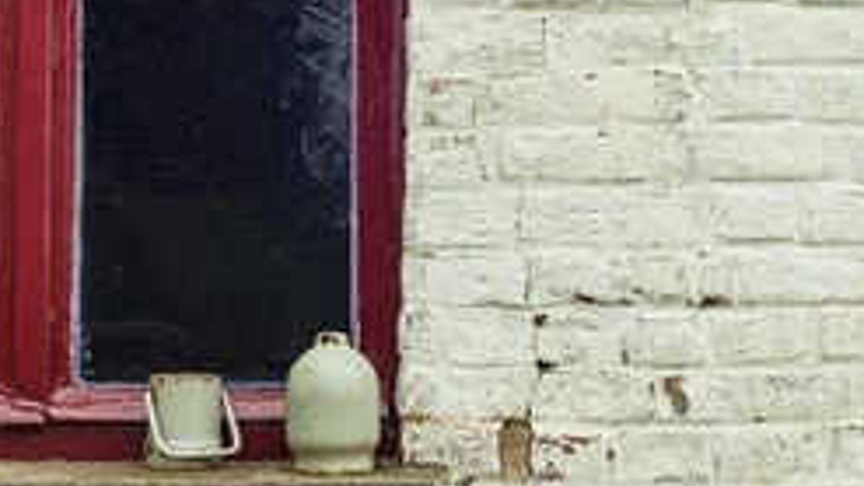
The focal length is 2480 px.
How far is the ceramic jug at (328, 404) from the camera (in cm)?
350.2
